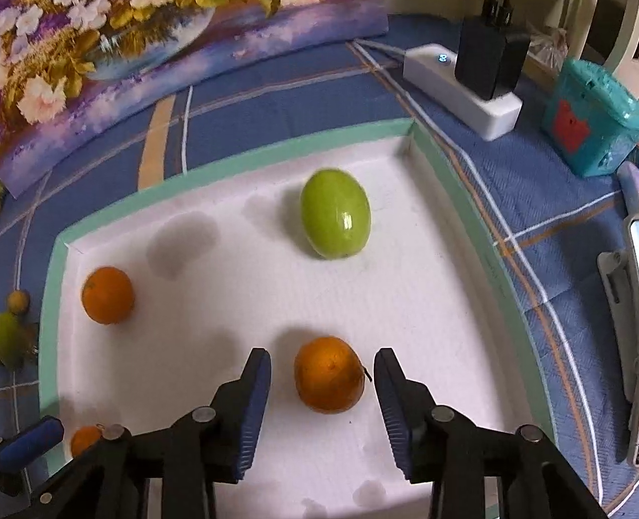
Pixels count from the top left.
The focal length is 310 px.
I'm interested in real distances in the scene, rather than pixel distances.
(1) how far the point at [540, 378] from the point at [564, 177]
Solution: The actual distance between the point at [540, 378] and the point at [564, 177] is close to 175 mm.
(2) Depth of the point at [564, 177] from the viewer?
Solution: The image puts the point at [564, 177] at a depth of 185 mm.
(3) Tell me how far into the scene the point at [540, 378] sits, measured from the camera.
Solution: Relative to the camera, the point at [540, 378] sits at a depth of 107 mm.
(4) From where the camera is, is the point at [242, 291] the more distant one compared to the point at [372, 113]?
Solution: No
